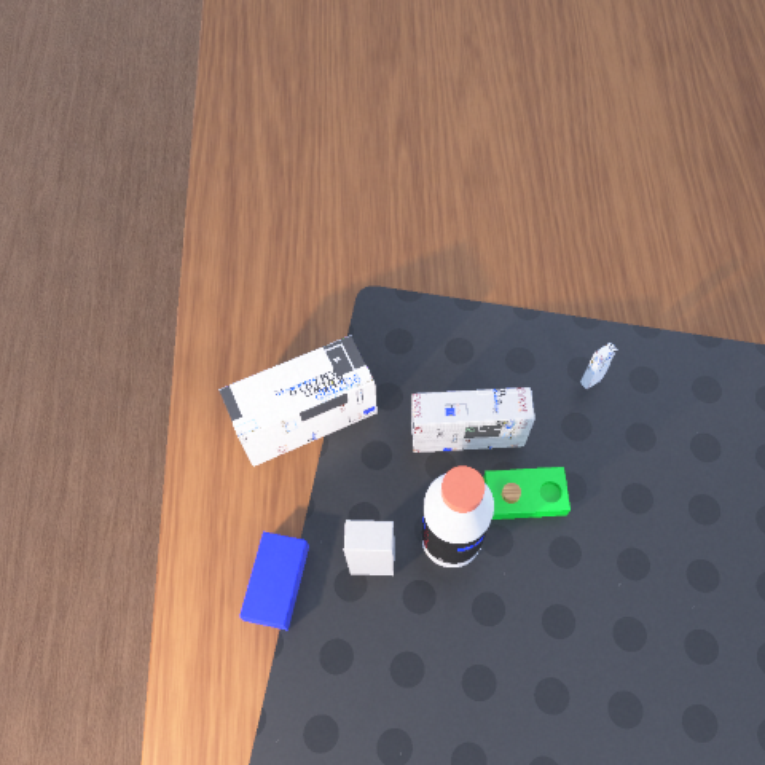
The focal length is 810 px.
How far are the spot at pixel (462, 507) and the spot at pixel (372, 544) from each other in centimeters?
8.4 cm.

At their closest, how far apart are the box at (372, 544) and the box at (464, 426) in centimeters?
8.7 cm.

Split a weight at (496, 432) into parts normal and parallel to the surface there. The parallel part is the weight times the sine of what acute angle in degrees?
90°.

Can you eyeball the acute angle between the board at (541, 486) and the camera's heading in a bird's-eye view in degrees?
90°.

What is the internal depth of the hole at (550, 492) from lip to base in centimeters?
0.7 cm.

